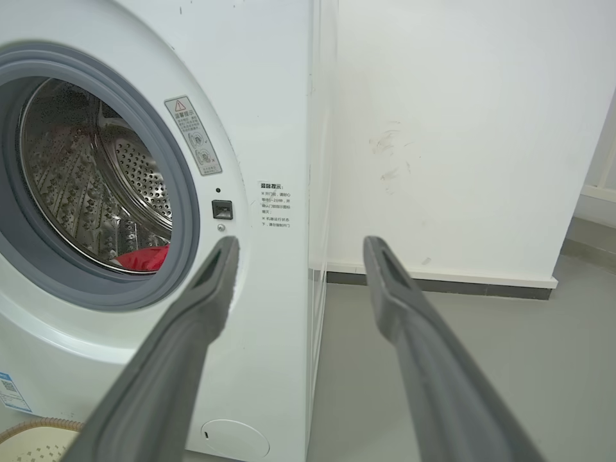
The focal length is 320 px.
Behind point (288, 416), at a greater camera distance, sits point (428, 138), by 15.6 inches.
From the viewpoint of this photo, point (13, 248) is 17.0 inches away.
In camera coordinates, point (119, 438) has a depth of 2.0 inches.
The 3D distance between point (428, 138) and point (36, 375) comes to 39.5 inches.
